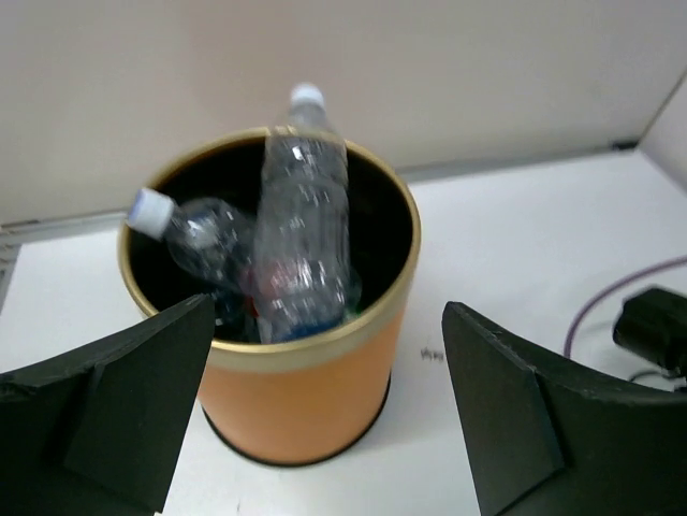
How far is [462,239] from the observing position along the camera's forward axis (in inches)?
25.93

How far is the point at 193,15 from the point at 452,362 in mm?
549

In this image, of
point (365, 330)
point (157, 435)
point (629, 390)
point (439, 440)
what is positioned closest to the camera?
point (629, 390)

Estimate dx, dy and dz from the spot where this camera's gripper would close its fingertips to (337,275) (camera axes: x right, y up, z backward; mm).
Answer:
(2, 8, -125)

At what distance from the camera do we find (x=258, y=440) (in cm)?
39.1

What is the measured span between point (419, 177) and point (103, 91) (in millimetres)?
500

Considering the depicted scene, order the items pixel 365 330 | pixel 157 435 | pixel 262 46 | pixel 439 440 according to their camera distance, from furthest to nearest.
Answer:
pixel 262 46 → pixel 439 440 → pixel 365 330 → pixel 157 435

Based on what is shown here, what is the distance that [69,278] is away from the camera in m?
0.593

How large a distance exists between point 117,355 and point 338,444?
1.282 feet

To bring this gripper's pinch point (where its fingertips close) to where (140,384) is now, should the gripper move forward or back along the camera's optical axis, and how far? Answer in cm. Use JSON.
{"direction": "back", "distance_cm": 5.2}

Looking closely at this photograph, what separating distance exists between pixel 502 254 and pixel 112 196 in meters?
0.628

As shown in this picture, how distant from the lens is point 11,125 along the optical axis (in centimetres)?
56.2

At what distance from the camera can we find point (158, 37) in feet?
1.711

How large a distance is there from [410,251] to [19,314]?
0.549m

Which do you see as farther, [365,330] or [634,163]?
[634,163]

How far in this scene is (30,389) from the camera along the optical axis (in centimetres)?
6.6

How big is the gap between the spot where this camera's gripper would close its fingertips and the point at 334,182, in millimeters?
175

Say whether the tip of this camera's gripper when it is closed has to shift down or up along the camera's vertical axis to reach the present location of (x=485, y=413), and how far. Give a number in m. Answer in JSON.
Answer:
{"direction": "down", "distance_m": 0.021}

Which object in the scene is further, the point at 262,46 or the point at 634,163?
the point at 634,163

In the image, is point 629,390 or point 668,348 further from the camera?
point 668,348

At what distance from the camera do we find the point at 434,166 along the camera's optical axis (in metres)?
0.771

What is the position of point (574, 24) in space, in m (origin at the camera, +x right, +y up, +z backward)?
(0.351, 0.360, -0.633)

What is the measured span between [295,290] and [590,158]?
2.499ft

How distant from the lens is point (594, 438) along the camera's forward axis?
0.060 m

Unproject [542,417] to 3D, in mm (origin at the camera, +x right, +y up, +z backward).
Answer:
(36, -28, -75)

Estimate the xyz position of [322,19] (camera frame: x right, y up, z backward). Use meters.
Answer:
(-0.027, 0.318, -0.550)

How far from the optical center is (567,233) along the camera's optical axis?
0.670 metres
